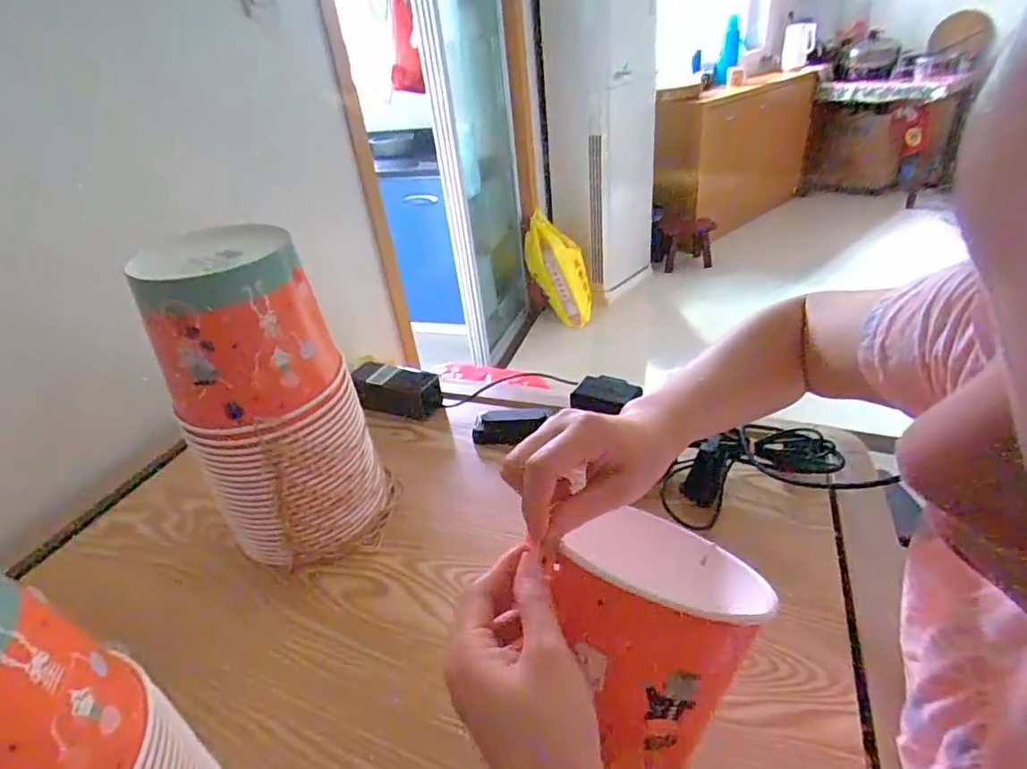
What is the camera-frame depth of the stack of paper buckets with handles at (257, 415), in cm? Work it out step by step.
Edge pixels: (195, 231), (321, 558)
Physical span parallel to the image plane ≈ 34.1 cm
Apparent span = √((321 − 195)² + (558 − 231)²) = 350 px
Focal length ≈ 550 px
Depth = focal length × physical span ÷ apparent span = 550 × 34.1 ÷ 350 = 53.6 cm
